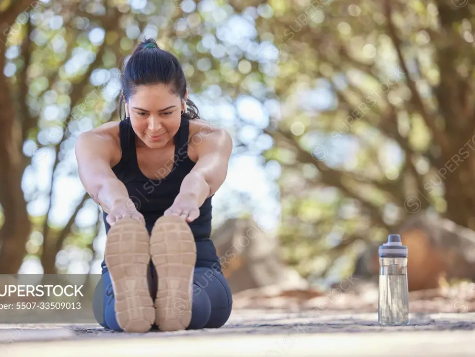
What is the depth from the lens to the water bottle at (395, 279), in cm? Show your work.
Edges: (393, 234), (393, 324)
True size parallel to the image plane ≈ 29.8 cm
Apparent size = 324 - 234 = 90 px
Focal length ≈ 1340 px
Depth = focal length * true size / apparent size = 1340 * 29.8 / 90 = 443.7 cm
